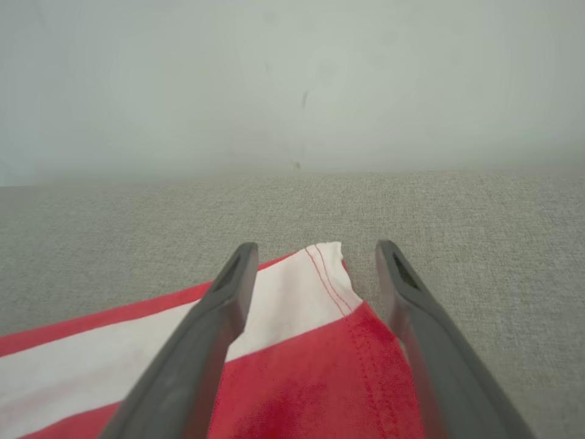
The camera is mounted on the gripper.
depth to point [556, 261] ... 12 cm
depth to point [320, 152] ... 38 cm
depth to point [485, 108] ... 30 cm
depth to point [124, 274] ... 20 cm
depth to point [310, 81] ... 33 cm
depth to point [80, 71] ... 39 cm
